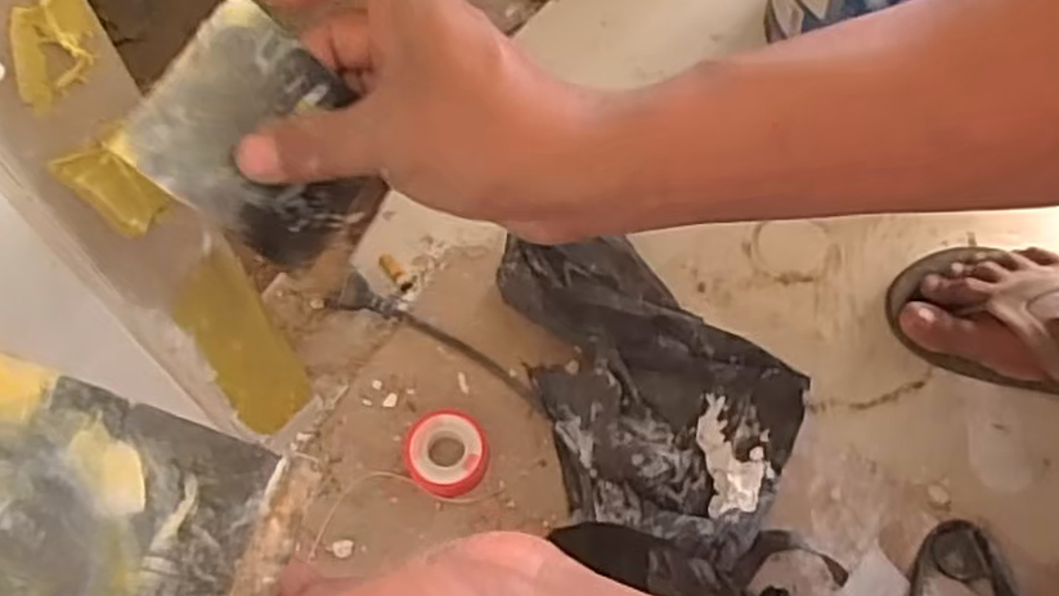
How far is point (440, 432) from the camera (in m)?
0.57
